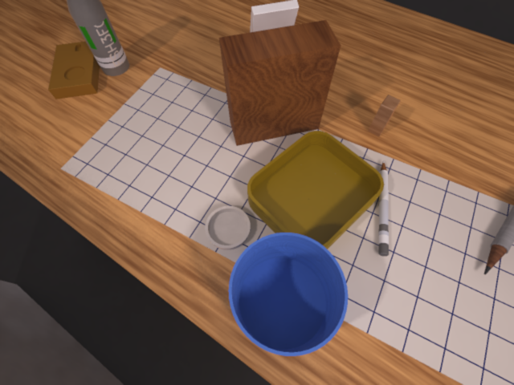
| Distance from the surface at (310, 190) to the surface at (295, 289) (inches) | 4.7 |
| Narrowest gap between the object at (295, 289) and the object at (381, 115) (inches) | 8.2 |
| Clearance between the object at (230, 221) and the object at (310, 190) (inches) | 0.4 |
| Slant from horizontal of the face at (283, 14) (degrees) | 73 |
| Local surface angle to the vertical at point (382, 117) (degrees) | 1 |
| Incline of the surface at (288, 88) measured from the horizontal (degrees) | 90 |
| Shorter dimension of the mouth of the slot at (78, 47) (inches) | 0.4 |
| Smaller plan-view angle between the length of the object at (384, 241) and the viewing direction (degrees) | 12 |
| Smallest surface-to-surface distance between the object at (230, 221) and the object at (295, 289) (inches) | 1.0 |
